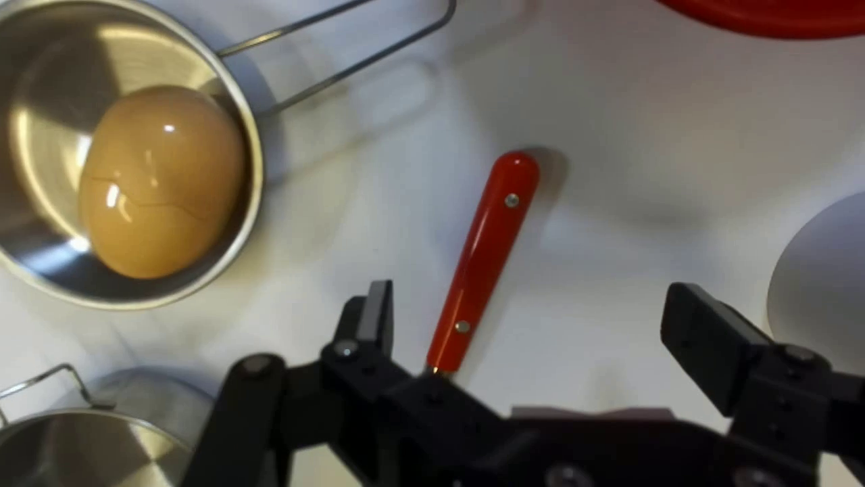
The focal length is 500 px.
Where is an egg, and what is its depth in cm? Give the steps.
Location: (163, 182)
Edge pixels: (123, 275), (195, 90)
Size in the image = √((195 − 123)² + (275 − 90)²) = 199 px
Physical size ≈ 6.3 cm
Distance from the camera = focal length × physical size / size in the image = 500 × 6.3 / 199 = 15.8 cm
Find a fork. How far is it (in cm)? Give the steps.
Location: (479, 264)
Edge pixels: (461, 254), (503, 270)
Size in the image = √((503 − 461)² + (270 − 254)²) = 45 px
Physical size ≈ 1.7 cm
Distance from the camera = focal length × physical size / size in the image = 500 × 1.7 / 45 = 18.9 cm
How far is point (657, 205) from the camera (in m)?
0.19
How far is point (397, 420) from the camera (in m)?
0.09
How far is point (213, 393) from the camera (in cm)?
20.6
